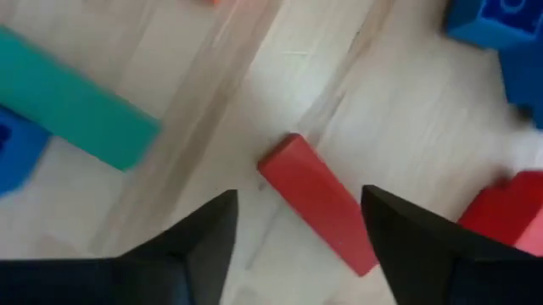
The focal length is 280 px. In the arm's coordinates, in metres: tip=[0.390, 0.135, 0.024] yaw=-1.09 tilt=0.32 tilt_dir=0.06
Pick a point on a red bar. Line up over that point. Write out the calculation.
Red bar: pixel (318, 203)
Going straight down, the gripper lands at: (290, 191)
Error right in the picture ~ 0.014 m
Error up in the picture ~ -0.006 m
Picture right, in the arm's axes = (cos(yaw), sin(yaw)) = (cos(-1.09), sin(-1.09)) = (0.462, -0.887)
Picture up, in the arm's axes = (-sin(yaw), cos(yaw)) = (0.887, 0.462)
Move = error right * picture right + error up * picture up = 0.014 * (0.462, -0.887) + (-0.006) * (0.887, 0.462) = (0.001, -0.015) m
Target = tip + move = (0.390, 0.135) + (0.001, -0.015) = (0.391, 0.120) m
Length of the move = sqrt(0.001**2 + (-0.015)**2) = 0.015 m
Lined up to begin with (within 0.02 m)? 0.015 < 0.02, so yes
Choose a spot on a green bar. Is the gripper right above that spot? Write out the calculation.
Green bar: pixel (72, 102)
Going straight down, the gripper lands at: (290, 191)
Error right in the picture ~ -0.086 m
Error up in the picture ~ 0.038 m
Picture right, in the arm's axes = (cos(yaw), sin(yaw)) = (cos(-1.09), sin(-1.09)) = (0.462, -0.887)
Picture up, in the arm's axes = (-sin(yaw), cos(yaw)) = (0.887, 0.462)
Move = error right * picture right + error up * picture up = -0.086 * (0.462, -0.887) + 0.038 * (0.887, 0.462) = (-0.006, 0.094) m
Target = tip + move = (0.390, 0.135) + (-0.006, 0.094) = (0.384, 0.229) m
Length of the move = sqrt((-0.006)**2 + 0.094**2) = 0.094 m
Lined up (within 0.02 m)? 0.094 >= 0.02, so no
